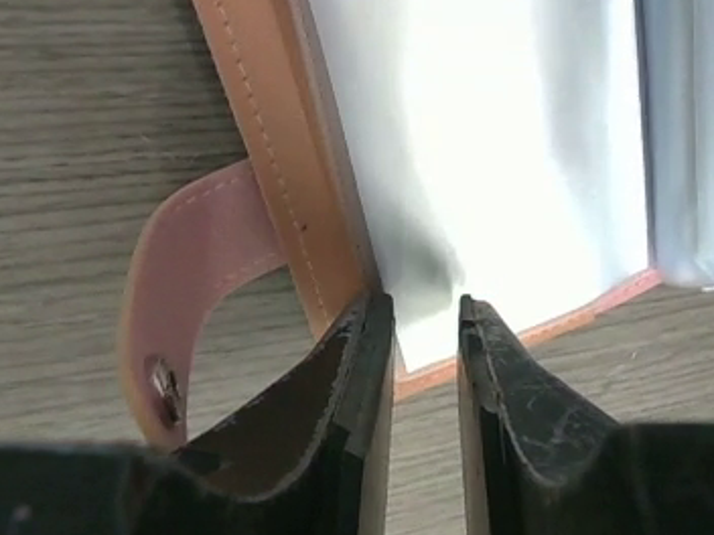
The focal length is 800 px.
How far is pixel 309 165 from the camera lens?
5.18 inches

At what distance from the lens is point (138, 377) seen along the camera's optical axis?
10.9 centimetres

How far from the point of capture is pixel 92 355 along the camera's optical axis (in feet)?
0.471

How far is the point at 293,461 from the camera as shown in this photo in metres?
0.076

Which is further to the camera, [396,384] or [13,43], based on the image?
[396,384]

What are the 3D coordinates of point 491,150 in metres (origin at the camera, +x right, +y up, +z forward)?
(0.024, 0.021, 0.142)

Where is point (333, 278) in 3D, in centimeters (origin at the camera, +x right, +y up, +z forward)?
(-0.4, -0.2, 14.5)

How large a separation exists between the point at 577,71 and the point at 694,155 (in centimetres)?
3.1

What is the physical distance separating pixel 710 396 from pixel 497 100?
0.391ft

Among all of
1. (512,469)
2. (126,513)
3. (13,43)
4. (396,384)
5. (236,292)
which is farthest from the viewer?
(396,384)

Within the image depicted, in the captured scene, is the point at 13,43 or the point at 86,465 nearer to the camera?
the point at 86,465

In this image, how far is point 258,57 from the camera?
12.0cm

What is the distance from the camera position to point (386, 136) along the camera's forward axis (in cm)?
13.3

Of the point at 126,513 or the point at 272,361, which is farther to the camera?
the point at 272,361

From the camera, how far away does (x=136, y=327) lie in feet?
0.375

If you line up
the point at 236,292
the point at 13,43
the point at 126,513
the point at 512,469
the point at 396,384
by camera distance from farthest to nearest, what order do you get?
the point at 396,384
the point at 236,292
the point at 13,43
the point at 512,469
the point at 126,513

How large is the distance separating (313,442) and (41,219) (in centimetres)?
6.9

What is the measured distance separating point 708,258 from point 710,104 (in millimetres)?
36

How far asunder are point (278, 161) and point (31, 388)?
0.058 m

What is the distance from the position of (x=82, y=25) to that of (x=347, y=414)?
0.223ft

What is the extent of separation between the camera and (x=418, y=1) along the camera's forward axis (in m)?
0.123

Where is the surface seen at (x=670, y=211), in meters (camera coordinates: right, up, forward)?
(0.065, 0.011, 0.158)

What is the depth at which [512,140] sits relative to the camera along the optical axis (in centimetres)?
14.2
